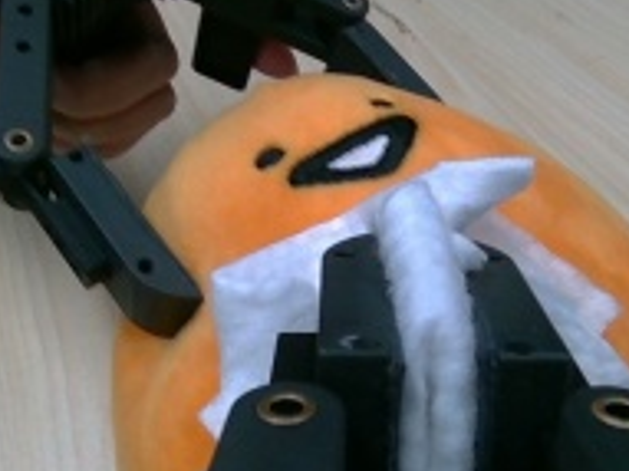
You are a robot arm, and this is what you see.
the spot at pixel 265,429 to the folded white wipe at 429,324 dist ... 0.9 inches
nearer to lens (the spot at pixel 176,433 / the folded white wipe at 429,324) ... the folded white wipe at 429,324
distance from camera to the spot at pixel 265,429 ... 2.6 inches
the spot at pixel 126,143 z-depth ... 9.1 inches
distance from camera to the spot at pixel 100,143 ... 8.8 inches
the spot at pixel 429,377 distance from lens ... 3.1 inches
